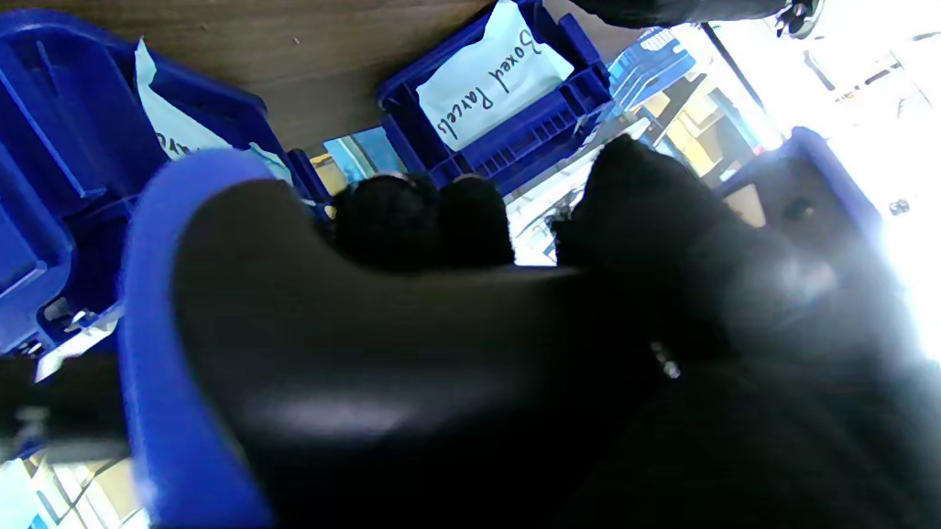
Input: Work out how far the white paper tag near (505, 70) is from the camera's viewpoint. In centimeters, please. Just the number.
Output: 46.9
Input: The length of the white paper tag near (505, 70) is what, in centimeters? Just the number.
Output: 12.2
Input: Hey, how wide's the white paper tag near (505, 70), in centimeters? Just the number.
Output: 7.9
